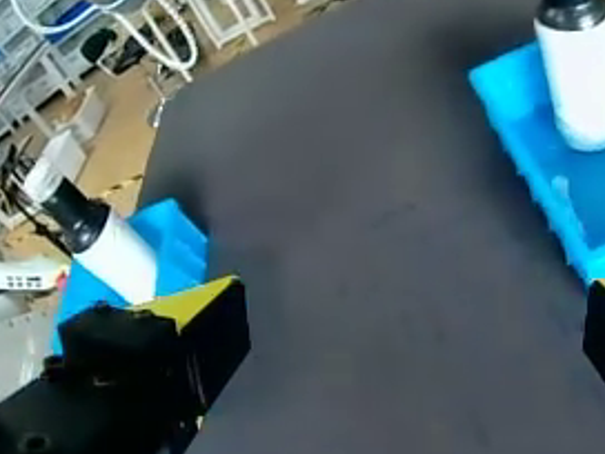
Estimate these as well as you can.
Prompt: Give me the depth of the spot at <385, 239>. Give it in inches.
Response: Approx. 16.6 in

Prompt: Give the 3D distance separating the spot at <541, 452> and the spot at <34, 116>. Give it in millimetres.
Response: Approx. 4073 mm

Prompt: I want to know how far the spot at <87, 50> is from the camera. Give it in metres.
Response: Approx. 2.465 m

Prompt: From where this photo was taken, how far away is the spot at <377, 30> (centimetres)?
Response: Approx. 65.2 cm

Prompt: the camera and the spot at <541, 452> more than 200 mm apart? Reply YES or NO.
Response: YES

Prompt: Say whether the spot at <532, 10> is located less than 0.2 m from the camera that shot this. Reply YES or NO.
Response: NO

